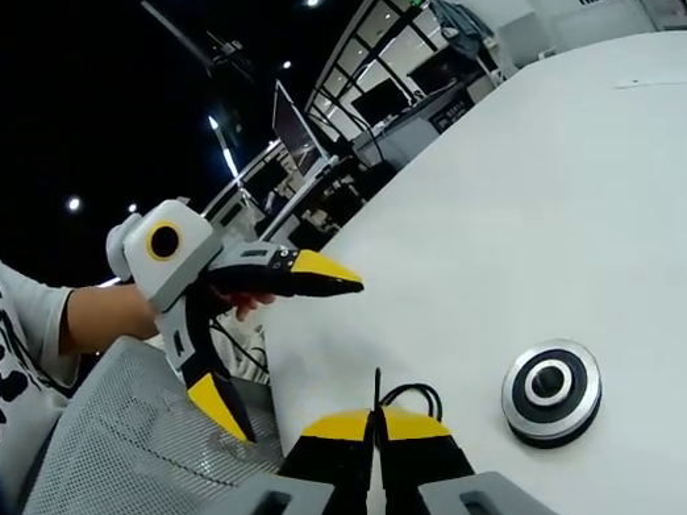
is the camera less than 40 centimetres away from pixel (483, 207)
yes
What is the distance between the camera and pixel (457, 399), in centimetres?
Somewhere near 12.1 centimetres.
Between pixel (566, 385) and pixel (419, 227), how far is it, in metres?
It's about 0.263 metres.
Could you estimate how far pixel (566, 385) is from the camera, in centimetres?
Roughly 6.9 centimetres.
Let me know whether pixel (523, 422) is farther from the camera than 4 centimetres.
yes
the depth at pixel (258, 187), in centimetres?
329.9 centimetres.
